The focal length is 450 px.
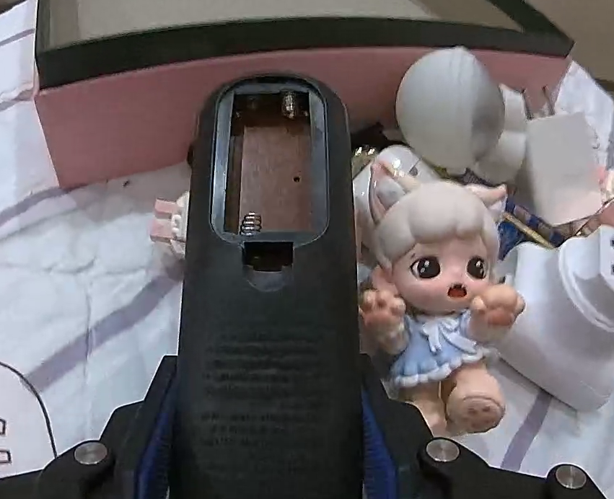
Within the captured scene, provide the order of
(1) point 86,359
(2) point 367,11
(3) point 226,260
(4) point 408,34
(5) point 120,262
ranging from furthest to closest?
1. (2) point 367,11
2. (4) point 408,34
3. (5) point 120,262
4. (1) point 86,359
5. (3) point 226,260

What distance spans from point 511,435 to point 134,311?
13.9 cm

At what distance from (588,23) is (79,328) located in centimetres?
252.5

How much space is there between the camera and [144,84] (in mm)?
133

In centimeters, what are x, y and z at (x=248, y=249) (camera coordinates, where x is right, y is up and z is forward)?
(-1.3, 0.0, 10.2)

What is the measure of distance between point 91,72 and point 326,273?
0.10m

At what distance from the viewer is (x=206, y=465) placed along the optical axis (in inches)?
3.27

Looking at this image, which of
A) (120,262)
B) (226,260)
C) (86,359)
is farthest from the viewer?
(120,262)

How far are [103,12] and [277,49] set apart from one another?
0.542 feet

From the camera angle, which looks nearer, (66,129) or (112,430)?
(112,430)

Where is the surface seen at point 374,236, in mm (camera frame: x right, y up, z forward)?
(21, 4, 136)

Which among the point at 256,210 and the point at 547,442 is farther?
the point at 547,442

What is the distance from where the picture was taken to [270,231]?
10.3 centimetres

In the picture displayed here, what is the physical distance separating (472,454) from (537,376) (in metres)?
0.09

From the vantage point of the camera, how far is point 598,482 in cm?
13.2

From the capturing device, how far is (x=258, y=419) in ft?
0.29

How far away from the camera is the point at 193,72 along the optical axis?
5.48 inches

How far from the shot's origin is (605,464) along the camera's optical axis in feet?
0.45

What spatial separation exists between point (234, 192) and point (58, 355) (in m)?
0.08

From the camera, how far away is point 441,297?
12.3 centimetres

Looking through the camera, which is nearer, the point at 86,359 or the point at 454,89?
the point at 86,359

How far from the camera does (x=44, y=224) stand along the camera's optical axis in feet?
0.47

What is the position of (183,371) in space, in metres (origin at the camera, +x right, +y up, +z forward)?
(-0.027, -0.027, 0.092)
